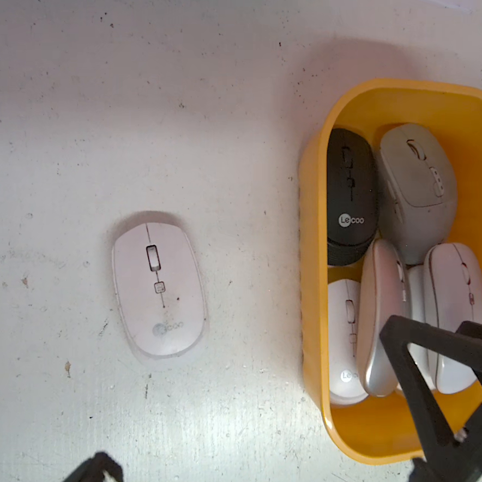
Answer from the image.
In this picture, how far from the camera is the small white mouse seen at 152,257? 0.249 metres
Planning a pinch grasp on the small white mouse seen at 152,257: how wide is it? 0.056 metres
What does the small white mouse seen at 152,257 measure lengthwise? 0.090 metres
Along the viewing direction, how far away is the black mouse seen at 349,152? 0.280 metres
